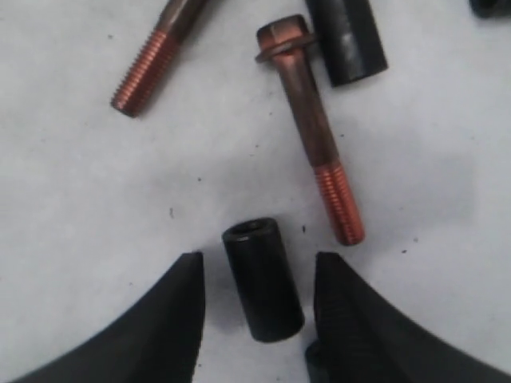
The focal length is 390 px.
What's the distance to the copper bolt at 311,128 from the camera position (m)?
0.117 m
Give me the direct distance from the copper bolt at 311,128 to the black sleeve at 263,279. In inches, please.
1.8 in
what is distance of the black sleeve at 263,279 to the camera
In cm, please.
11.3 cm
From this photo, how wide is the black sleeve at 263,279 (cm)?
1.6 cm
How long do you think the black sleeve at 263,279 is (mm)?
36 mm
